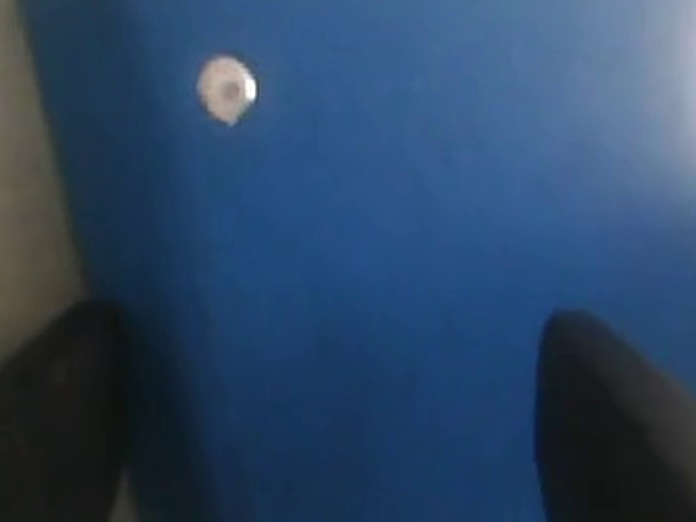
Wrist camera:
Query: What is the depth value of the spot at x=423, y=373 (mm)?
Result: approx. 130 mm
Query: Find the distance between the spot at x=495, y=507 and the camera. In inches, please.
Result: approx. 6 in
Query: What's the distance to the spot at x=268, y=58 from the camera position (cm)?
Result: approx. 11 cm
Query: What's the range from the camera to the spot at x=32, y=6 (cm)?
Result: approx. 11 cm
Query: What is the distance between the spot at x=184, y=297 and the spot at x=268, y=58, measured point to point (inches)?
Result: approx. 1 in
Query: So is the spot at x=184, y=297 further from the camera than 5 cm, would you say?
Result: yes
